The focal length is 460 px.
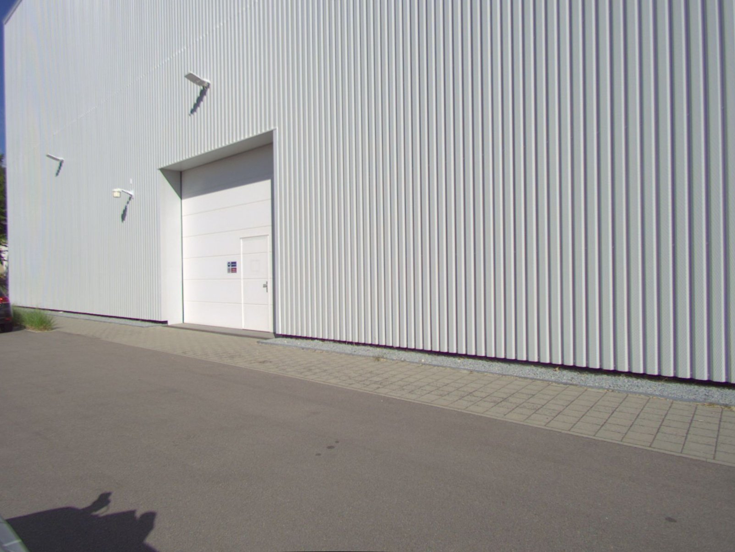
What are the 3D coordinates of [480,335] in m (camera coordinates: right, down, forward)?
(1.64, 0.84, 6.84)

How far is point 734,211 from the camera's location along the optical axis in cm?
508

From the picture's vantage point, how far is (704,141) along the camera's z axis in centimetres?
519

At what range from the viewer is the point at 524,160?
635cm

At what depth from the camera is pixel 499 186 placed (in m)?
6.57

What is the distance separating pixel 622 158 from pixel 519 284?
6.29 feet

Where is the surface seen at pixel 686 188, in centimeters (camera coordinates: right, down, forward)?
(349, -93, 527)

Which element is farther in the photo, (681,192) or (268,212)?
(268,212)

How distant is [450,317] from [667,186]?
3.13 metres

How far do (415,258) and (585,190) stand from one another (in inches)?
103

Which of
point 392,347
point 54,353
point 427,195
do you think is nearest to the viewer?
point 427,195

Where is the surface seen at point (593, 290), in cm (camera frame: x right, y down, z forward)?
(278, 18, 587)

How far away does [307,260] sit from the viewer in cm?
896

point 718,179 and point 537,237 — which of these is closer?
point 718,179

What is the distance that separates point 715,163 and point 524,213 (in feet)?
6.68

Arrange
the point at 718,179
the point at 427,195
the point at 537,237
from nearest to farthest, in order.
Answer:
the point at 718,179
the point at 537,237
the point at 427,195

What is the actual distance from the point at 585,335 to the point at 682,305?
3.43 ft

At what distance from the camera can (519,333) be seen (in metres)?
6.45

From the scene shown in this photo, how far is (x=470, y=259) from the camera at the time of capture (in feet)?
22.5

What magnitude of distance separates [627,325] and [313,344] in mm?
5087

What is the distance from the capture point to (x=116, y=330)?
1196 centimetres

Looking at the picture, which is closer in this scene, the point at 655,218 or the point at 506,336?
the point at 655,218

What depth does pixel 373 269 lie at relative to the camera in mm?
7943
